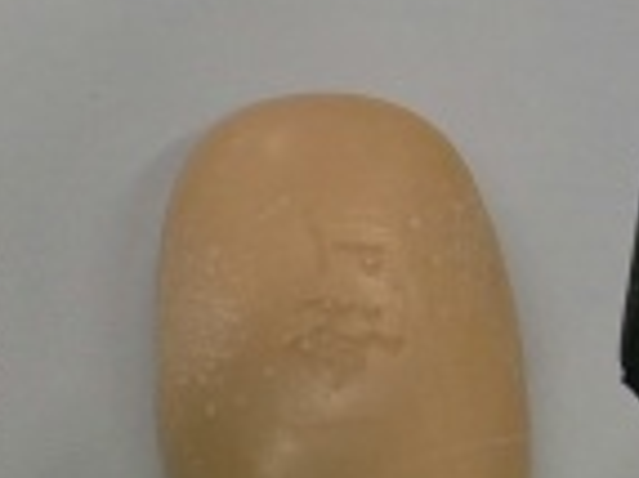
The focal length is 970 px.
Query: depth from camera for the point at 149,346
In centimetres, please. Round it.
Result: Approx. 17 centimeters.
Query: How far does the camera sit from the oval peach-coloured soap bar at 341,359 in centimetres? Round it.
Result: Approx. 15 centimeters.
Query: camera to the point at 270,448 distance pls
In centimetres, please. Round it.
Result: Approx. 14 centimeters.
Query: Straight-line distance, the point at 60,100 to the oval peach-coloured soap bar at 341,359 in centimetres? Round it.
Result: Approx. 9 centimeters.
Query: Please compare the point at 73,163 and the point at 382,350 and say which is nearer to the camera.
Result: The point at 382,350.
